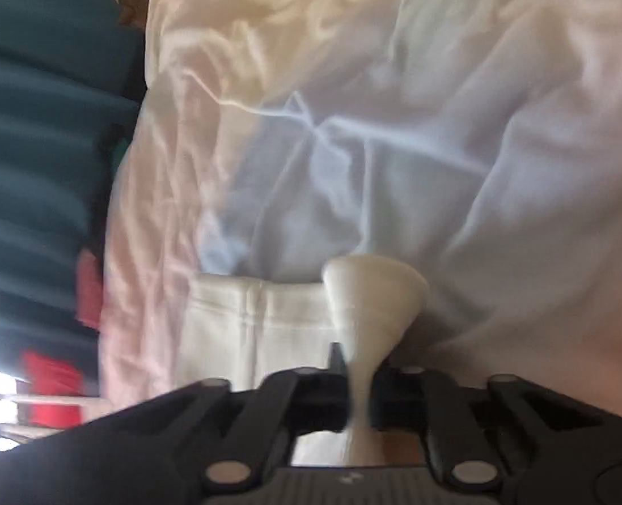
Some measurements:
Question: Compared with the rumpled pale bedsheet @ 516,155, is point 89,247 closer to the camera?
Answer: no

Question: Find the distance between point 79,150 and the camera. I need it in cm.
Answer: approximately 140.1 cm

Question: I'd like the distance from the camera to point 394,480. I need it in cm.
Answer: approximately 5.5 cm

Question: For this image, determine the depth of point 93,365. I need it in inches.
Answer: approximately 55.1 in

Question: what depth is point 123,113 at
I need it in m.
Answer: approximately 1.448 m

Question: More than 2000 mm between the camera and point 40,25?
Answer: no

